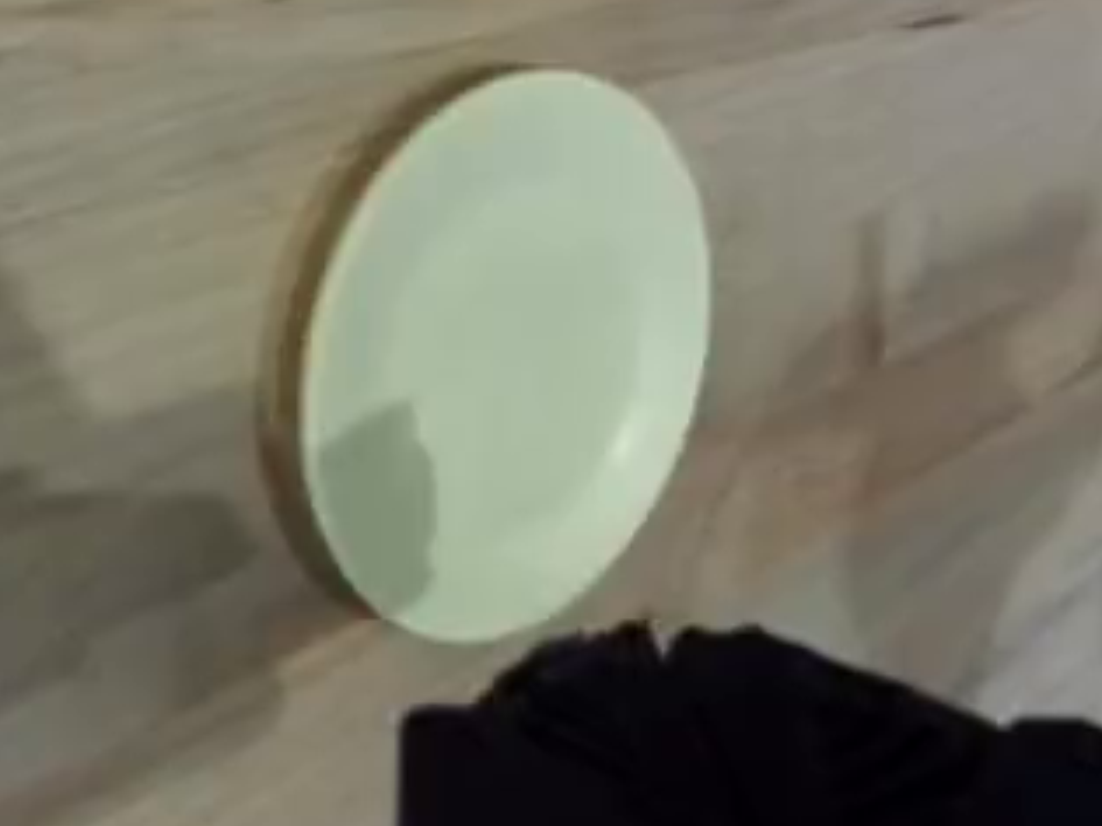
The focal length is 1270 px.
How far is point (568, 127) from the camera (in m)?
0.24
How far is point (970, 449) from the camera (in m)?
0.42
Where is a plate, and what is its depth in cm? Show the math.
Position in the image: (495, 348)
Opposite edges: (396, 625), (579, 74)
Apparent size = √((579 − 396)² + (625 − 74)²) = 581 px
Real size ≈ 11.2 cm
Depth = focal length × real size ÷ apparent size = 1270 × 11.2 ÷ 581 = 24.5 cm
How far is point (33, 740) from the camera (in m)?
0.22
